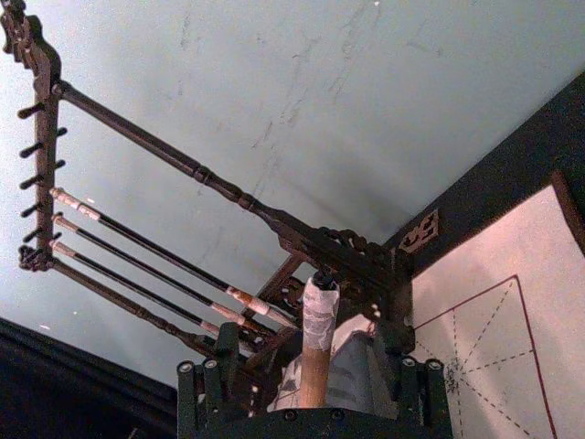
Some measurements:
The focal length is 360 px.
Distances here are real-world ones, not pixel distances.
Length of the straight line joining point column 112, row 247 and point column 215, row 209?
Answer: 14.0 cm.
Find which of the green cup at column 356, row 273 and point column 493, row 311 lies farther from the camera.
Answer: Not found.
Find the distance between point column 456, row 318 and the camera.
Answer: 24.4 cm.
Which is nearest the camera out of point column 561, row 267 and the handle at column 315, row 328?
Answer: The handle at column 315, row 328.
